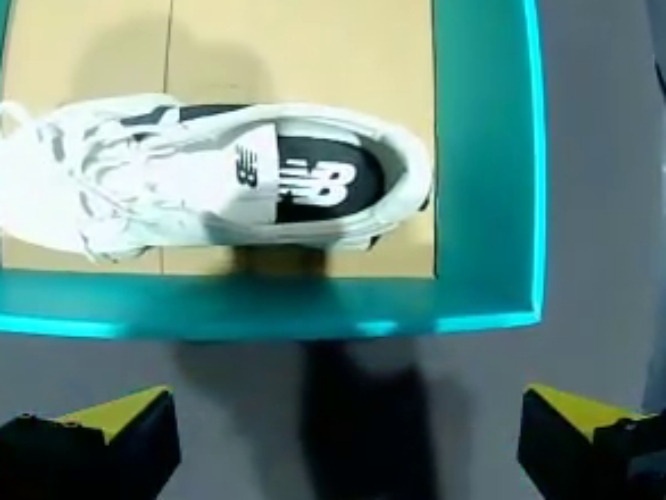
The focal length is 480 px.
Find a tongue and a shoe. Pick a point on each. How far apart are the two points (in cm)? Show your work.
Tongue: pixel (230, 178), depth ≈ 24.8 cm
Shoe: pixel (114, 178), depth ≈ 24.6 cm
Offset in the image plane ≈ 6.8 cm
Depth offset = 24.8 - 24.6 = 0.2 cm
Straight-line distance = √(offset in the image plane² + depth offset²) = √(6.8² + 0.2²) = 6.8 cm
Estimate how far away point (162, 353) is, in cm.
34.0
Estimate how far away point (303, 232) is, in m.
0.252
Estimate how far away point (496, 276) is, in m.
0.285
